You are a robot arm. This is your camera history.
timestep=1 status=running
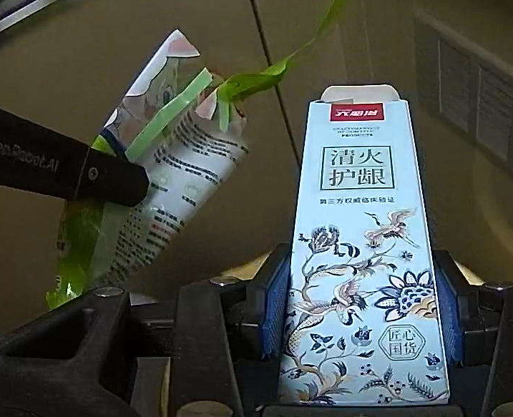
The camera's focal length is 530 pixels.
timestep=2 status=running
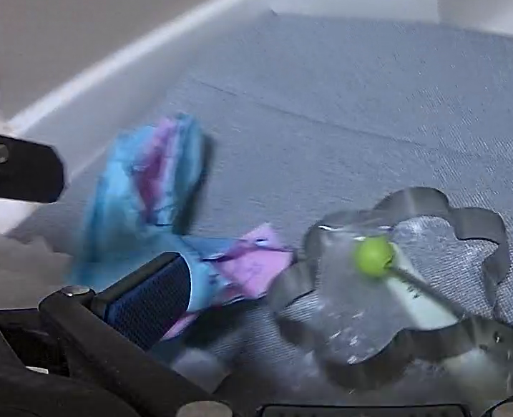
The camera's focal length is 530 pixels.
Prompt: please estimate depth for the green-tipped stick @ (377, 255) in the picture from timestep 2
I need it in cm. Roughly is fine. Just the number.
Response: 18

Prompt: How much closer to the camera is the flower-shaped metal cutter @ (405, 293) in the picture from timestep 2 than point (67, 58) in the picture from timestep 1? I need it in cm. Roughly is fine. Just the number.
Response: 19

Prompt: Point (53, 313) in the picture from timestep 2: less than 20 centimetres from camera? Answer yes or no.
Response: yes

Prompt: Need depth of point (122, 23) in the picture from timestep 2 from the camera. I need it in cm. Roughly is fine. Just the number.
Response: 33

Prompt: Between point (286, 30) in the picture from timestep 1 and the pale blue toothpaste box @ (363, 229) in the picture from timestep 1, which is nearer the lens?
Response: pale blue toothpaste box @ (363, 229) in the picture from timestep 1

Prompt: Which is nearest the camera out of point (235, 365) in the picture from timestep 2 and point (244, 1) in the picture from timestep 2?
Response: point (235, 365) in the picture from timestep 2

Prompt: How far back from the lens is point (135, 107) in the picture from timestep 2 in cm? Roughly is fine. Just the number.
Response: 34

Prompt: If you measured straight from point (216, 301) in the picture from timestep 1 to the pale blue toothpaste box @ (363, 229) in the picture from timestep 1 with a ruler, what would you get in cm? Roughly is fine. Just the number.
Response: 5

